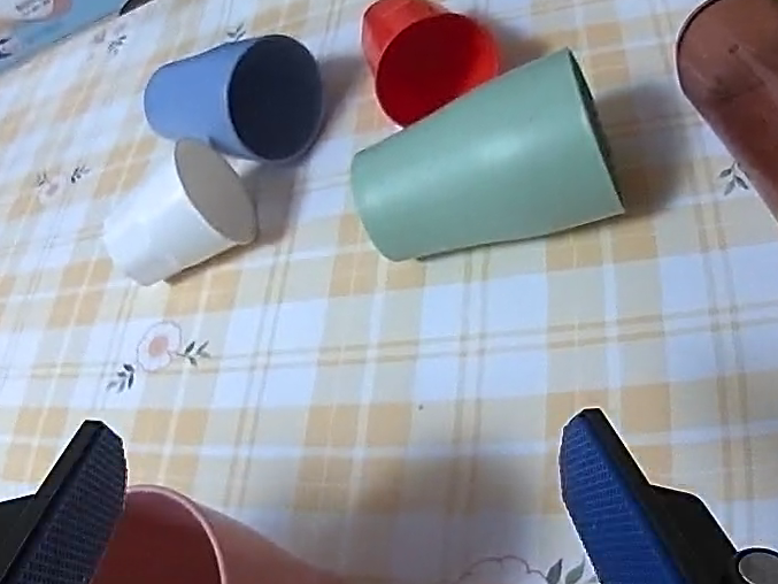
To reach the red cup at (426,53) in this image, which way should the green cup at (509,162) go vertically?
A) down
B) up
B)
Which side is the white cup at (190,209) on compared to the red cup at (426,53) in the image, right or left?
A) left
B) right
A)
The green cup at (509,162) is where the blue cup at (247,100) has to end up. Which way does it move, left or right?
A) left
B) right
B)
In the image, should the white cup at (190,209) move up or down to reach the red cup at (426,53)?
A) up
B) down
A)
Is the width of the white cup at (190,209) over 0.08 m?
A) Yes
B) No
B)
